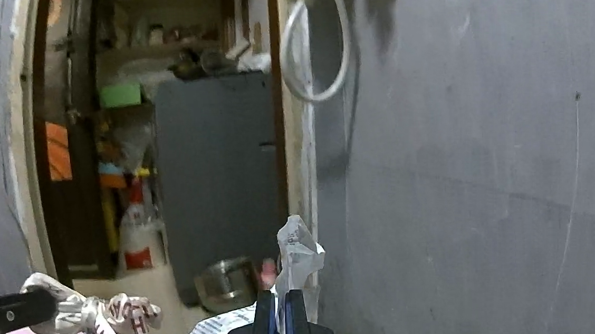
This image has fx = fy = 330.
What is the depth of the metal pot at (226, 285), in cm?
107.0
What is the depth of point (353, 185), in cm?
81.8
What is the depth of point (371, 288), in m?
0.787
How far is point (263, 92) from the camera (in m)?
1.135
